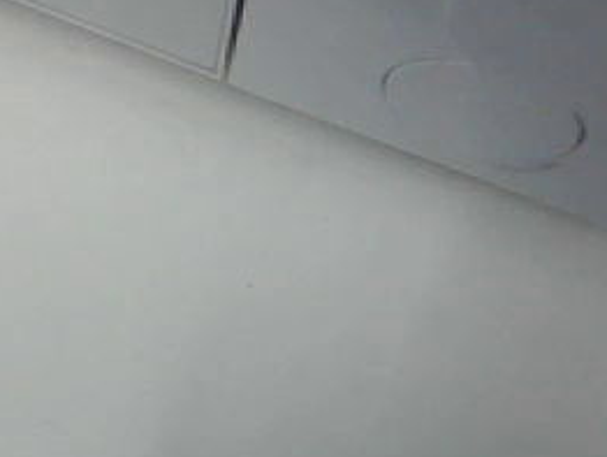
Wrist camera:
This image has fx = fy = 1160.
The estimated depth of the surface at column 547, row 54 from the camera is 15.0 centimetres.
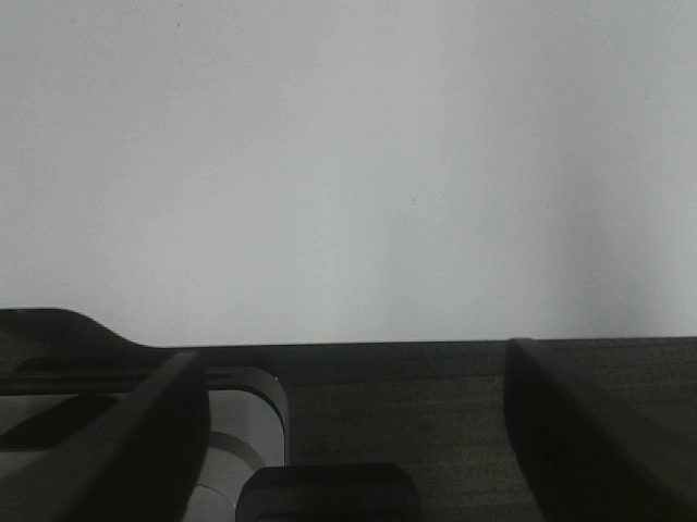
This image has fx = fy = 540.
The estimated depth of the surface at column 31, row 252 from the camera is 31.4 centimetres.
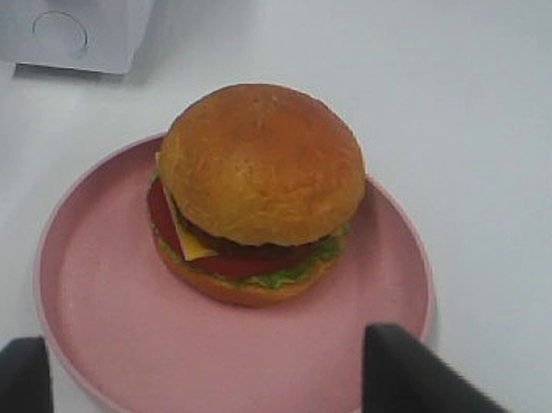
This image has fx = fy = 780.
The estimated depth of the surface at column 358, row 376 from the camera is 39.7 centimetres.
